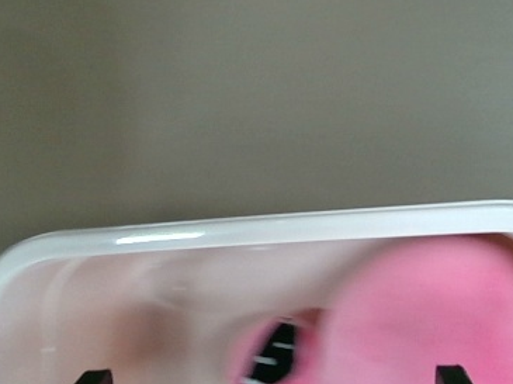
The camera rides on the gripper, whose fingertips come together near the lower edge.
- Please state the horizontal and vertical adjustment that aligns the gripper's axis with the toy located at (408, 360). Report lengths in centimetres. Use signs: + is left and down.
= (-6.1, 4.6)
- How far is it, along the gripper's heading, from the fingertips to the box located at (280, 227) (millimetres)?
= 99
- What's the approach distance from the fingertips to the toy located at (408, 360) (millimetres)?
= 108
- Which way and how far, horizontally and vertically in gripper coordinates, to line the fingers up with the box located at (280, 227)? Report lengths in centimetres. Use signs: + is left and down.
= (0.4, -2.6)
